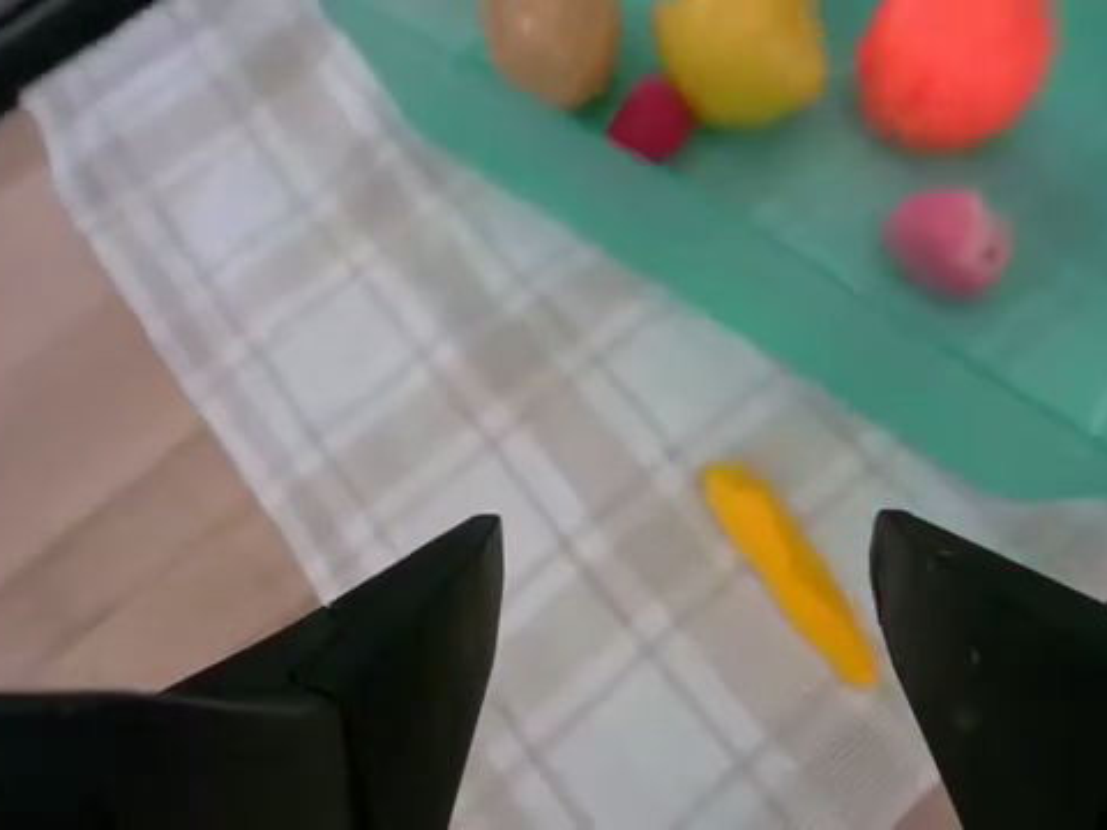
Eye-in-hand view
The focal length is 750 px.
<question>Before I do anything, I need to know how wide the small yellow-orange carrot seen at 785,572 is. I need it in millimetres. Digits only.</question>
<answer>17</answer>
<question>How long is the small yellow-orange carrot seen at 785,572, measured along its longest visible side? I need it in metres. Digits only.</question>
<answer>0.068</answer>
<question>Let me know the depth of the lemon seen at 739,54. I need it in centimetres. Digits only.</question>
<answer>20.6</answer>
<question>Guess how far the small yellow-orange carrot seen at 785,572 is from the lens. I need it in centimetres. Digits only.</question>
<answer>18.7</answer>
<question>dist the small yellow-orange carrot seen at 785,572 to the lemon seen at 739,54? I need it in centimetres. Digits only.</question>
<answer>14.1</answer>
